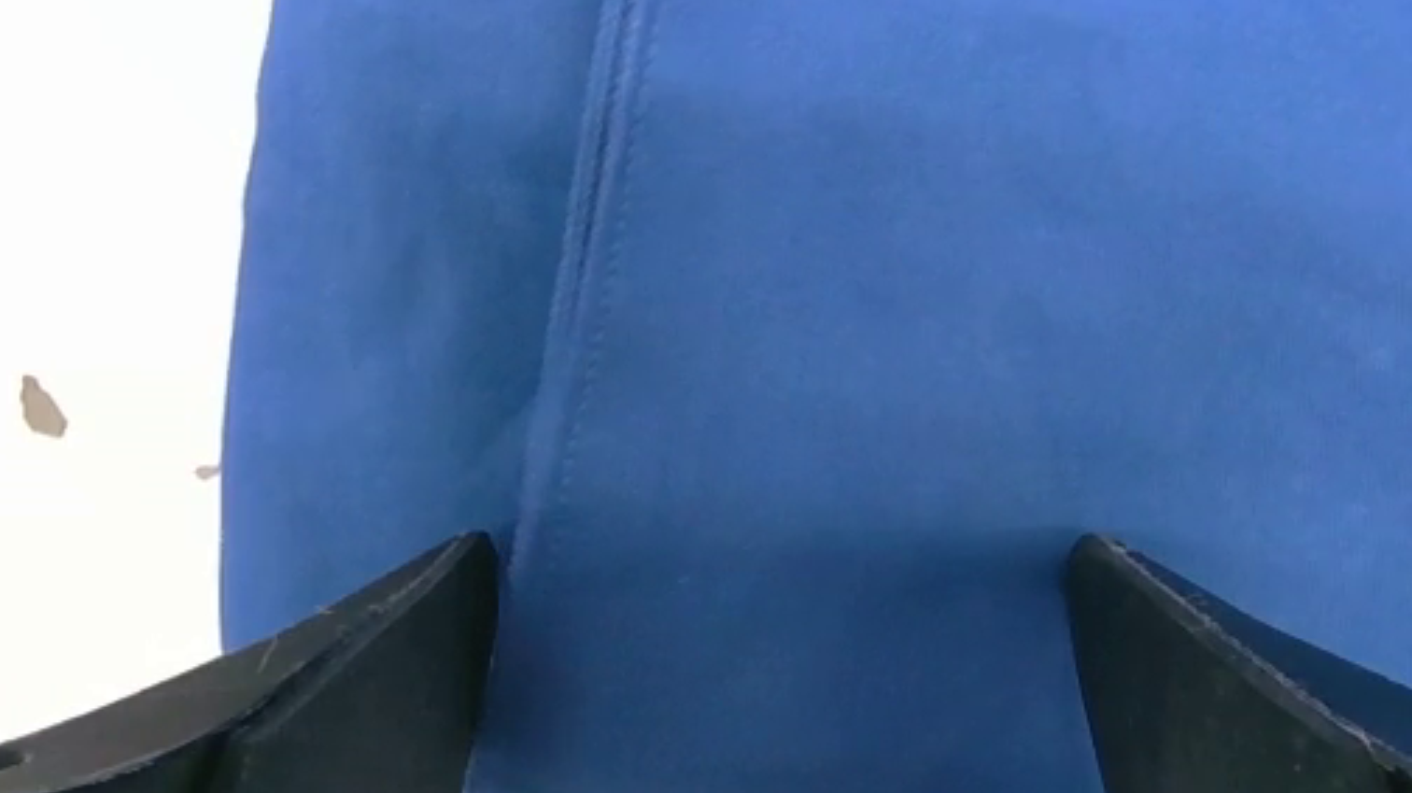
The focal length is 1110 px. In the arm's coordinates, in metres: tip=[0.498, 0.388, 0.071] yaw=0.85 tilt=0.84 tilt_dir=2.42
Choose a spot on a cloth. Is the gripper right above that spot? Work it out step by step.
Cloth: at (833, 177)
Going straight down, the gripper lands at: (779, 564)
Gap right in the image ~ 0.007 m
Gap up in the image ~ 0.047 m
Image right, in the arm's axes = (cos(yaw), sin(yaw)) = (cos(0.85), sin(0.85)) = (0.660, 0.751)
Image up, in the arm's axes = (-sin(yaw), cos(yaw)) = (-0.751, 0.660)
Move = gap right * image right + gap up * image up = 0.007 * (0.660, 0.751) + 0.047 * (-0.751, 0.660) = (-0.031, 0.036) m
New position = tip + move = (0.498, 0.388) + (-0.031, 0.036) = (0.467, 0.424) m
Length of the move = sqrt((-0.031)**2 + 0.036**2) = 0.048 m
Lined up (within 0.02 m)? 0.048 >= 0.02, so no
